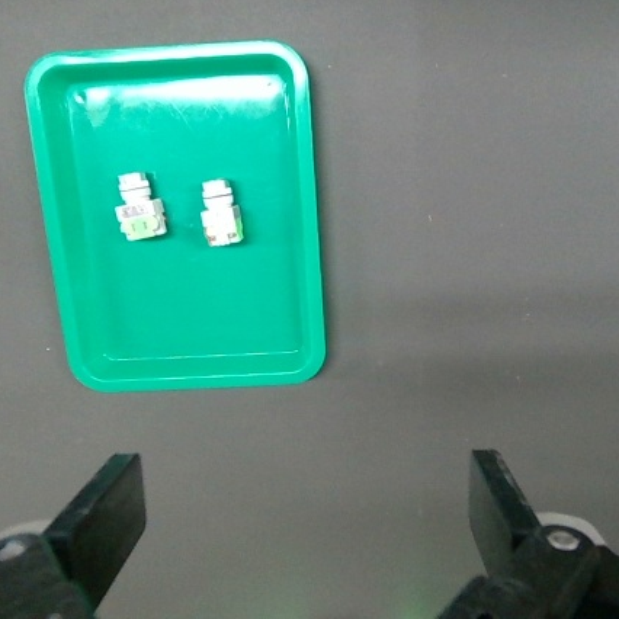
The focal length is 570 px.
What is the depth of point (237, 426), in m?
0.617
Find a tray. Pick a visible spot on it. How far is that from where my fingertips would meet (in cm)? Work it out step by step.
Where the fingertips would meet: at (309, 489), depth: about 16.4 cm
Tray: at (163, 313), depth: about 58.9 cm
Forward = object depth - fingertip depth = 58.9 - 16.4 = 42.5 cm
Right of the fingertips: about -17.9 cm
Down from the fingertips: about -2.4 cm
Distance = sqrt(forward^2 + right^2 + down^2) = sqrt(42.5^2 + (-17.9)^2 + (-2.4)^2) = 46.2 cm
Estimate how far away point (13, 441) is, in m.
0.625
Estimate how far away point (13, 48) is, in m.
0.535
